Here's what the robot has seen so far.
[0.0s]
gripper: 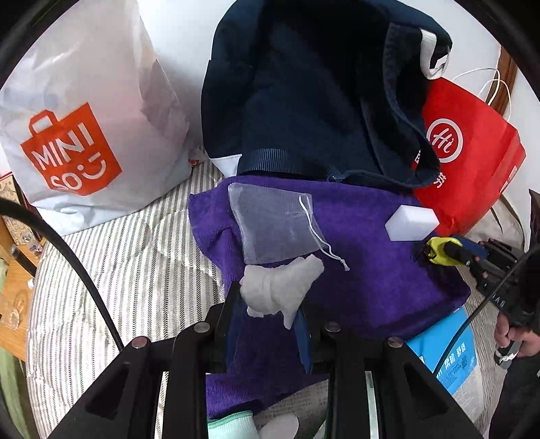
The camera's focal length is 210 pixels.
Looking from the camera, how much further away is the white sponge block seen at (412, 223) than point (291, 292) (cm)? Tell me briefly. 14.5 centimeters farther.
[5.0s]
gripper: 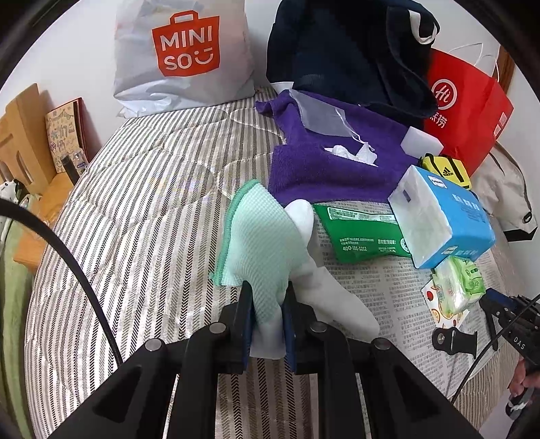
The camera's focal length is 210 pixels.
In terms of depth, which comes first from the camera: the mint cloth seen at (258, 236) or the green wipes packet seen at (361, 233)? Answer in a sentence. That would be the mint cloth.
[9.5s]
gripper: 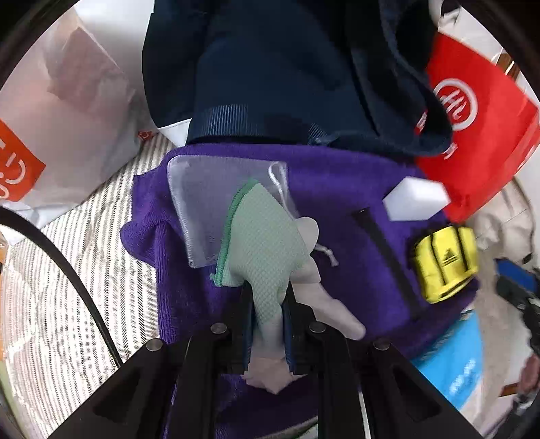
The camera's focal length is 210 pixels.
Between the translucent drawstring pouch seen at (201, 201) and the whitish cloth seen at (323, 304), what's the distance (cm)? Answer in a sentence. My estimate is 11.0 centimeters.
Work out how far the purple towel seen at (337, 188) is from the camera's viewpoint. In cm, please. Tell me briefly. Roughly 22.1 centimeters from the viewpoint.
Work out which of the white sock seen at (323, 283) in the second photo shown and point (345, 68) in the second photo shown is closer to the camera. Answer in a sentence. The closer one is the white sock seen at (323, 283) in the second photo shown.
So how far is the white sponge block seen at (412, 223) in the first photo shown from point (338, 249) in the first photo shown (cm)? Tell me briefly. Somewhere around 12.2 centimeters.
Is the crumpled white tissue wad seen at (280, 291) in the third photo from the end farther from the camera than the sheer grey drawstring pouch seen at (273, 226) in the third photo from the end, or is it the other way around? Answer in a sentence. That would be the sheer grey drawstring pouch.
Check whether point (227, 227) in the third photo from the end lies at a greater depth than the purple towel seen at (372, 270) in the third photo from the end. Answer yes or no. No.
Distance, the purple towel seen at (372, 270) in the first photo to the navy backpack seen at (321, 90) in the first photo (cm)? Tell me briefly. roughly 25.3 centimeters
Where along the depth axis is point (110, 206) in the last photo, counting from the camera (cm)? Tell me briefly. About 16.2 centimeters from the camera.
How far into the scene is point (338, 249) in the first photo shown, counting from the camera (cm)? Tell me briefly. Looks like 23.9 centimeters.
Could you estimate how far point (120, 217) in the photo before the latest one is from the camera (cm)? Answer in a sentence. Point (120, 217) in the photo before the latest one sits about 15.0 centimeters away.
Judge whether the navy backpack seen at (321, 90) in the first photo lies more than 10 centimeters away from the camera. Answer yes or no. Yes.
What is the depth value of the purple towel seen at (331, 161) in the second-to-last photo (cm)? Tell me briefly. Around 17.2 centimeters.
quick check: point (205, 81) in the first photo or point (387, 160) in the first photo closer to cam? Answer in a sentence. Point (205, 81) in the first photo is in front.
